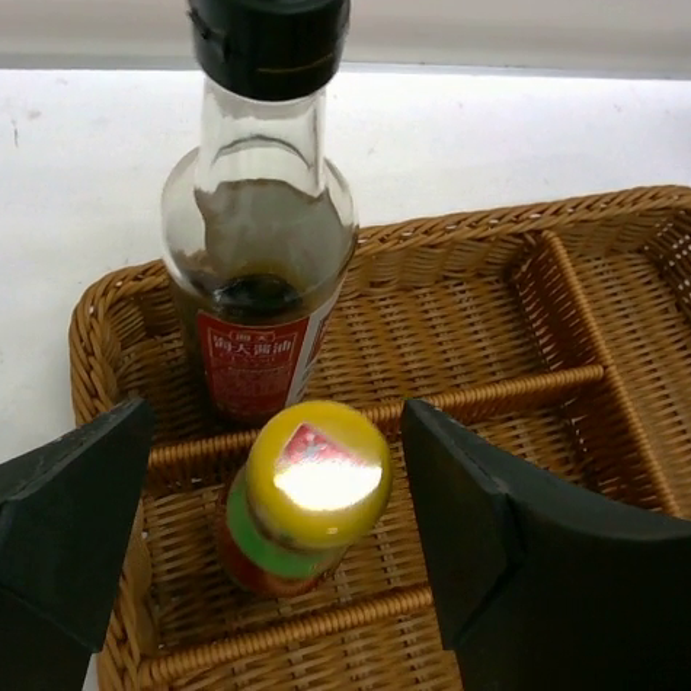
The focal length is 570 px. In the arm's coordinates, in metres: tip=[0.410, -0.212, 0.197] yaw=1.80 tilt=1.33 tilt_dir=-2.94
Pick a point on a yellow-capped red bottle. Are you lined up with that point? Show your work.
Yellow-capped red bottle: at (300, 495)
Spot straight below the gripper: (273, 413)
Offset right in the image ≈ 0.005 m
Offset up in the image ≈ -0.025 m
Image right, in the arm's axes = (cos(yaw), sin(yaw)) = (cos(1.80), sin(1.80)) = (-0.227, 0.974)
Image up, in the arm's axes = (-sin(yaw), cos(yaw)) = (-0.974, -0.227)
Move = offset right * image right + offset up * image up = 0.005 * (-0.227, 0.974) + (-0.025) * (-0.974, -0.227) = (0.023, 0.011) m
Target = tip + move = (0.410, -0.212) + (0.023, 0.011) = (0.433, -0.201) m
Length of the move = sqrt(0.023^2 + 0.011^2) = 0.025 m
Lined up (within 0.02 m)? 0.025 >= 0.02, so no
